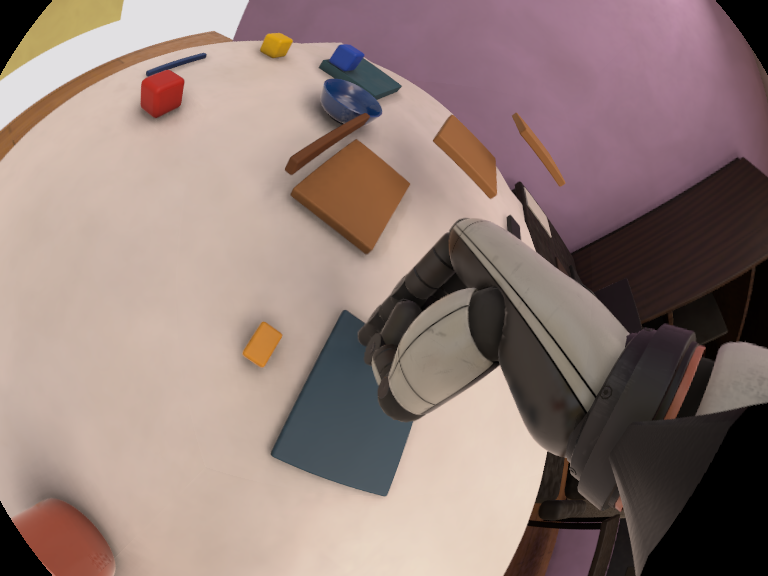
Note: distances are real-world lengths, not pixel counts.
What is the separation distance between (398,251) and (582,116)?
4.310ft

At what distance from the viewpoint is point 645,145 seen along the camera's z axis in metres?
0.74

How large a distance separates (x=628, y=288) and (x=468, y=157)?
3.777ft

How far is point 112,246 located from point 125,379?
12.1cm

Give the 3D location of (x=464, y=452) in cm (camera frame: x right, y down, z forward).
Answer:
(10.8, 22.1, 29.7)

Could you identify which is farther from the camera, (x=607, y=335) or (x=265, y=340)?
(x=265, y=340)

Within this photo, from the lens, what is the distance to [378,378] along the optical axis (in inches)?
6.05

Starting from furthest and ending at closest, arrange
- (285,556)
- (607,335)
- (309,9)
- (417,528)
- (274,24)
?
(274,24) > (309,9) > (417,528) > (285,556) > (607,335)

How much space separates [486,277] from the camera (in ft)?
0.36

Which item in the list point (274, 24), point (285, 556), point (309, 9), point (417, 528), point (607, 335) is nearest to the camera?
point (607, 335)

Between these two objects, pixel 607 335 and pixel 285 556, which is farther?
pixel 285 556

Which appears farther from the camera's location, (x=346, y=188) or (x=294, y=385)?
(x=346, y=188)

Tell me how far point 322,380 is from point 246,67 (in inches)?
21.53

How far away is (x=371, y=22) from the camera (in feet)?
2.72

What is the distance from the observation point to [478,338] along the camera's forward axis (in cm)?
9.7

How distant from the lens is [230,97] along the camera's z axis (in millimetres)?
284

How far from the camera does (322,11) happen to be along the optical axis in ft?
2.64

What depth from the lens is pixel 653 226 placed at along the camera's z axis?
0.89m

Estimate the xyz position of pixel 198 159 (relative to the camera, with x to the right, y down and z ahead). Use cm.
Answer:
(-21.6, -15.0, 23.0)

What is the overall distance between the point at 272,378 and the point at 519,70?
4.707 ft

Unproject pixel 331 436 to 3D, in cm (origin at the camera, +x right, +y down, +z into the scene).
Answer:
(-4.7, 13.4, 21.0)

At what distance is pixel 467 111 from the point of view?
1073 mm

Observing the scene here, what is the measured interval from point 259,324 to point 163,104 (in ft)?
1.03
